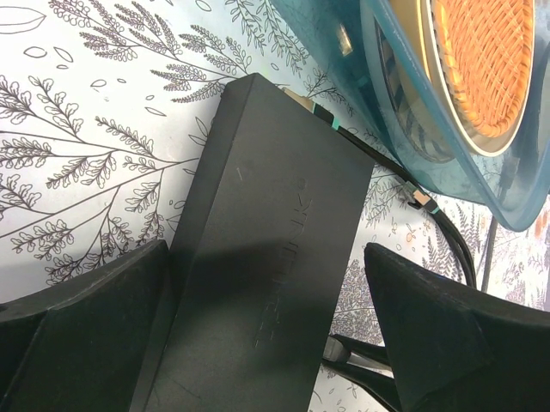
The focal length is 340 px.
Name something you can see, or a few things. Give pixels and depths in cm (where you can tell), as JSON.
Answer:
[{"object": "switch", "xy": [258, 257], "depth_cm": 15.4}, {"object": "black cable", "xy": [344, 133]}]

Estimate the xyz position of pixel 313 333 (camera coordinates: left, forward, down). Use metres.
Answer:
(-0.024, 0.182, 0.067)

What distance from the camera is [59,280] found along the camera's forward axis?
0.421ft

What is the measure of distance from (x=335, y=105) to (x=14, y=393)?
0.207m

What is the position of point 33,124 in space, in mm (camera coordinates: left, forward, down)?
(84, 119, -30)

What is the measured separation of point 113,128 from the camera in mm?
136

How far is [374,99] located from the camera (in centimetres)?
19.5

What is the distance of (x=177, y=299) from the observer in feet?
0.436

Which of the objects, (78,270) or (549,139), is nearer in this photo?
(78,270)

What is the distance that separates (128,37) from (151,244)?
0.279ft

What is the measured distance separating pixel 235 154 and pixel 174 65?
0.163 feet

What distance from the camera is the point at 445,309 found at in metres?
0.082

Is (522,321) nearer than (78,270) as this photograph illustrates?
Yes

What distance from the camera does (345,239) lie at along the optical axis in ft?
0.633

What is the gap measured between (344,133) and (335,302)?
10.6 cm

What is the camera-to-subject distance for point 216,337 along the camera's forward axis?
0.143 meters

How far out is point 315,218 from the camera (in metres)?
0.176

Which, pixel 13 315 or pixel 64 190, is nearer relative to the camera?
pixel 13 315
